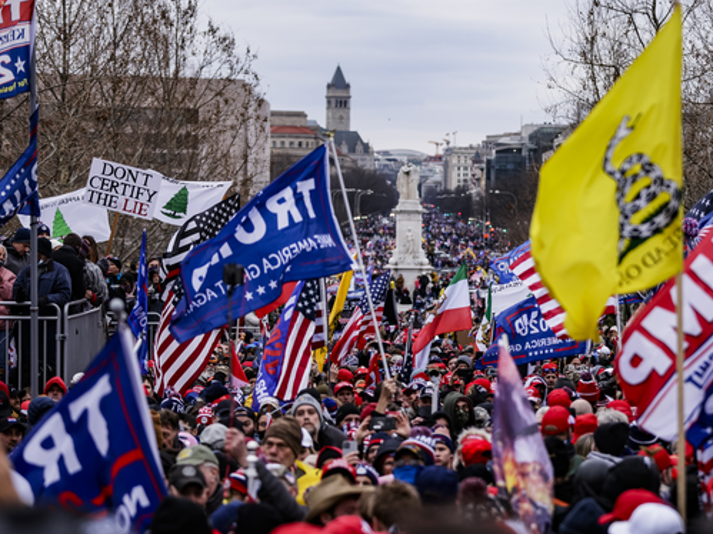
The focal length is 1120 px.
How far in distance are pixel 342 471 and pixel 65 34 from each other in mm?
24307

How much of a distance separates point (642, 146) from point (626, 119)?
218mm

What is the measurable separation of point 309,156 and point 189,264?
1316 millimetres

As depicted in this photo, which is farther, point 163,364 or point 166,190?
point 166,190

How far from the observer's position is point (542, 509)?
5.32 meters

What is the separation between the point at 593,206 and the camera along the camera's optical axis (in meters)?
6.07

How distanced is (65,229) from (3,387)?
7.87 metres

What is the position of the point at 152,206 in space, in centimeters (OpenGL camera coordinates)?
(-285, 85, -1585)

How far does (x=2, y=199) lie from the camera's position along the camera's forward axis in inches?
395

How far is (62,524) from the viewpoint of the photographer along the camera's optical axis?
111 inches

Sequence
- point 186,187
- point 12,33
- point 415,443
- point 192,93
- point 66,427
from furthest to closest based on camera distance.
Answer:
point 192,93 → point 186,187 → point 12,33 → point 415,443 → point 66,427

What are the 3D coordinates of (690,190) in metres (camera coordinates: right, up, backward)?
(9.55, 2.19, -31.64)

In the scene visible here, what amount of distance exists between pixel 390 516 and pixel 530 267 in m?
8.28

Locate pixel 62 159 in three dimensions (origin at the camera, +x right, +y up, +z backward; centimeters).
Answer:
(-695, 255, -2695)

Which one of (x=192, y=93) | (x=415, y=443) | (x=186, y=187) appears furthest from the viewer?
(x=192, y=93)

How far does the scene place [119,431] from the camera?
512 centimetres

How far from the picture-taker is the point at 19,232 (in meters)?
11.8

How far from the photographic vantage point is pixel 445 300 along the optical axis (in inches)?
639

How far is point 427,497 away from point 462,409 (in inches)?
194

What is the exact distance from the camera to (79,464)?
5.08 metres

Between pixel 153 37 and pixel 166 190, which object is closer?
pixel 166 190

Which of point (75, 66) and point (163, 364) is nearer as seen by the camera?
point (163, 364)

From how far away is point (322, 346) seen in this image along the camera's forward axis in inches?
540
